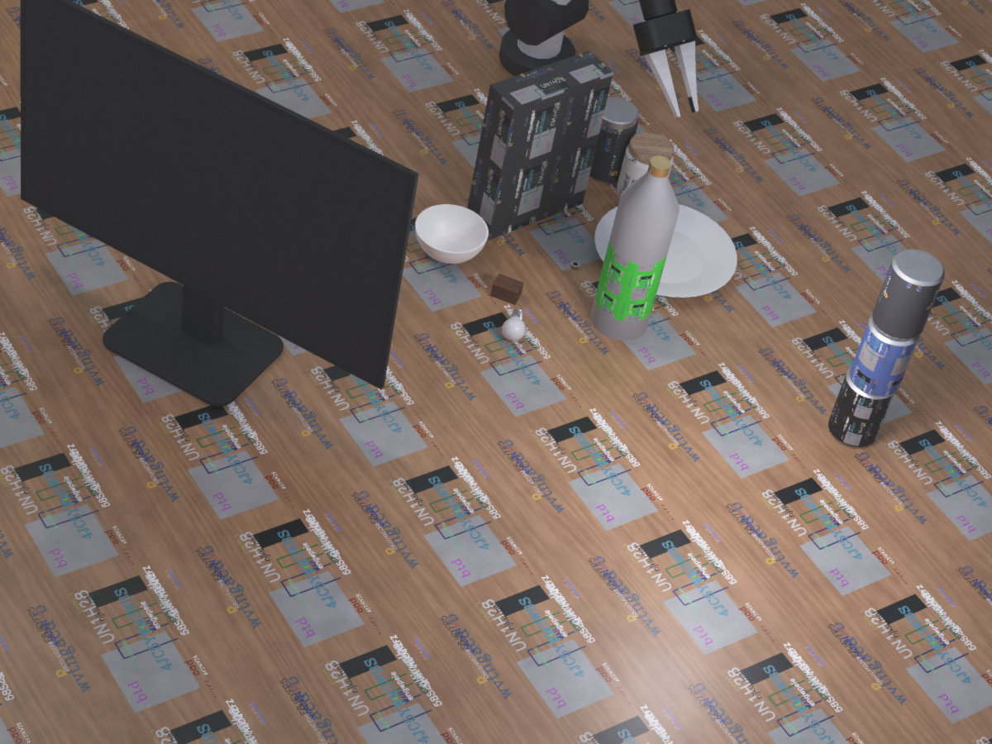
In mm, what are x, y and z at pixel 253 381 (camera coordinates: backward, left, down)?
(-3107, 345, 14)

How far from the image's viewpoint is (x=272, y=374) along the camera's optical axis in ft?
10.255

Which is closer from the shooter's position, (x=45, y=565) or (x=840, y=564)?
(x=45, y=565)

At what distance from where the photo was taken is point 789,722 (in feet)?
9.258

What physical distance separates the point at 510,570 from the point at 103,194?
2.536 feet

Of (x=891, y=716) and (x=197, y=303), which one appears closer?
(x=891, y=716)

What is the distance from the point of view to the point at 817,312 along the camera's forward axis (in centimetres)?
340.0

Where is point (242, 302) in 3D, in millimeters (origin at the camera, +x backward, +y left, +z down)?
(-3027, 351, -97)

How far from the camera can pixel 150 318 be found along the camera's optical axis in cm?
315.5

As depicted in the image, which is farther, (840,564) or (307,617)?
(840,564)

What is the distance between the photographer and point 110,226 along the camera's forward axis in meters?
3.079

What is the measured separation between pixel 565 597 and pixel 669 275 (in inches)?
27.07

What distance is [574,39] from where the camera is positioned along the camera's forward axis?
3817 millimetres

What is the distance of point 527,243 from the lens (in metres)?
3.413

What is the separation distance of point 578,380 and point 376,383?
0.365 metres

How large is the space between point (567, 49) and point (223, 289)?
965 mm

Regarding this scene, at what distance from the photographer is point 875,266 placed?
3501 mm

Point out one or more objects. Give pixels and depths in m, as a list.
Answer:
- box [538, 142]: 3.315 m
- block [507, 288]: 3.293 m
